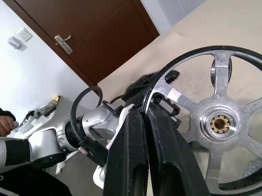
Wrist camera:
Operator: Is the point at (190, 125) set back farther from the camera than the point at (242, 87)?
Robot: No
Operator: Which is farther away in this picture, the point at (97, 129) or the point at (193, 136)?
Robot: The point at (97, 129)
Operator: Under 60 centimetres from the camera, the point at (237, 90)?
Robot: Yes
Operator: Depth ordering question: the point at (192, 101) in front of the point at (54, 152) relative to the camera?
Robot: Yes
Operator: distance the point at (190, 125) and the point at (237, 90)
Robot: 23.7 centimetres
